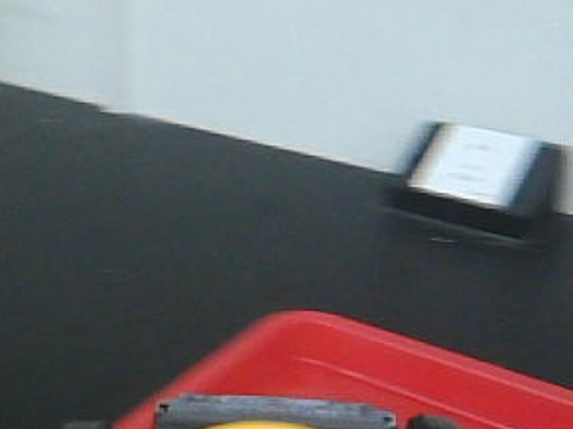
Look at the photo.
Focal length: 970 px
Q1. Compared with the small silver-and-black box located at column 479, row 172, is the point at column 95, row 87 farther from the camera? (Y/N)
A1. Y.

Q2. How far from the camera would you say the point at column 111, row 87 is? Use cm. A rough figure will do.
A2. 128 cm.

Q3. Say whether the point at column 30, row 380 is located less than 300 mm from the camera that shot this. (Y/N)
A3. N.

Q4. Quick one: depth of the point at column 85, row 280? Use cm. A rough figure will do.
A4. 83 cm.

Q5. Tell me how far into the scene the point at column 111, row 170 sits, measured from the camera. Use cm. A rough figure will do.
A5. 108 cm.

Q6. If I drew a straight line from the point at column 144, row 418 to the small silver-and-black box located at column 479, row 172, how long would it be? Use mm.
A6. 481 mm.

